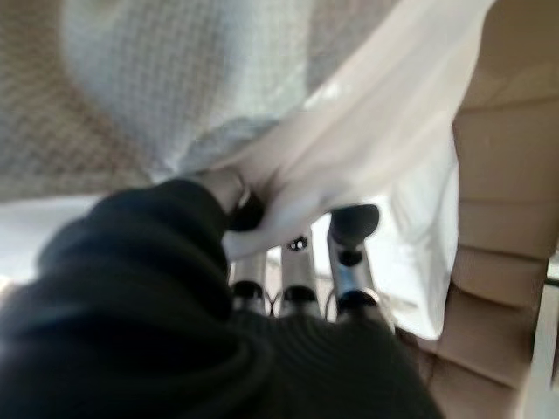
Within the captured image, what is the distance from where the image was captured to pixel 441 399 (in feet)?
2.17

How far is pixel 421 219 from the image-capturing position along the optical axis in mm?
406

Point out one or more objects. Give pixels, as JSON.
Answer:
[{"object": "white cloth", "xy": [350, 147]}]

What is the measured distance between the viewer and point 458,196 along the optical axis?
1.533 ft

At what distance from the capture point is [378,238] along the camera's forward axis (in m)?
0.43

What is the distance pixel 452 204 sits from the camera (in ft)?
1.51

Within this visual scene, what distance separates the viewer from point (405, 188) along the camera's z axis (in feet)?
1.19
